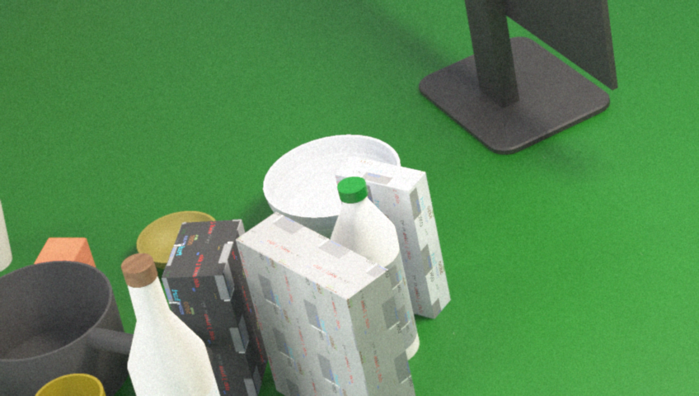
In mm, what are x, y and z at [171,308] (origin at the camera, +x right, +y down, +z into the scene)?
(-183, 114, 2004)

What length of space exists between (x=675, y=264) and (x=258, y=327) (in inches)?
18.07

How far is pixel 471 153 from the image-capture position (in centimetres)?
235.8

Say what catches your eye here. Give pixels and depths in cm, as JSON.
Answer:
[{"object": "monitor", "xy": [534, 76], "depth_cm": 245.2}, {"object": "bottle", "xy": [162, 340], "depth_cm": 180.6}]

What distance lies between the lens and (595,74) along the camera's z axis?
2.194m

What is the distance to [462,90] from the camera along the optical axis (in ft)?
8.058

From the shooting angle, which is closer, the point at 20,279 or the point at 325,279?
the point at 325,279

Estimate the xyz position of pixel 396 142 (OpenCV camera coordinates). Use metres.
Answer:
(0.059, -0.069, 2.406)

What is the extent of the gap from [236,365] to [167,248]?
0.307m

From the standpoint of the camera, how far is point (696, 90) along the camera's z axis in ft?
7.801

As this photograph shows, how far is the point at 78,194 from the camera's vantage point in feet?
8.016

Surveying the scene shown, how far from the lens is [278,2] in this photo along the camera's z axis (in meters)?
2.747

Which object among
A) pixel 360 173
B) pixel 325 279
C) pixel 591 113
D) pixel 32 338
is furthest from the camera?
pixel 591 113

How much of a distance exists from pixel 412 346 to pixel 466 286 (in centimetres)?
12.1

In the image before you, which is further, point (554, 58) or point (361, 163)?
point (554, 58)

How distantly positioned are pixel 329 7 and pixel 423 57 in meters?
0.213

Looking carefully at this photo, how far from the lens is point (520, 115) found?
2387mm

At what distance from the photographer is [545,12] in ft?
7.365
